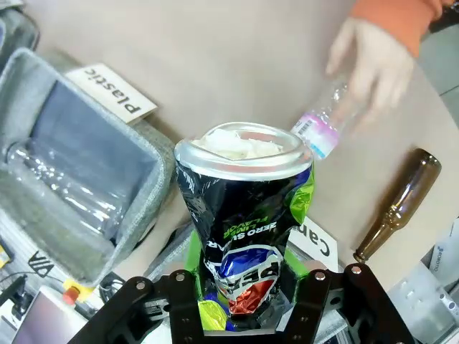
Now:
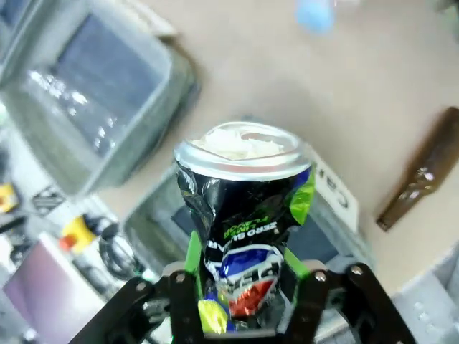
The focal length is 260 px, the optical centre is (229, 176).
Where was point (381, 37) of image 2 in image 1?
[343, 90]
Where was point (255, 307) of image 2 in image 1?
moved
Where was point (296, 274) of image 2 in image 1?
on the gripper
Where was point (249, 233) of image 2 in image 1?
moved
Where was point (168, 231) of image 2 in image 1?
hidden
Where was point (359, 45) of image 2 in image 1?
[323, 105]
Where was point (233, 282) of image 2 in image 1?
moved
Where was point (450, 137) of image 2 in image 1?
[416, 172]
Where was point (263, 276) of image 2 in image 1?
moved
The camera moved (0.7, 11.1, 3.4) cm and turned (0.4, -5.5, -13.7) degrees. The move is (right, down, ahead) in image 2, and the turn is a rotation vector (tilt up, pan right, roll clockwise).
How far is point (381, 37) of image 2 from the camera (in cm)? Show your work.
Same point in image 1: (343, 90)
Lens distortion: too large to triangulate
Estimated depth: about 26.4 cm
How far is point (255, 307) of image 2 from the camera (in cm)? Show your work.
Same point in image 1: it moved, so can't triangulate
Estimated depth: about 12.7 cm
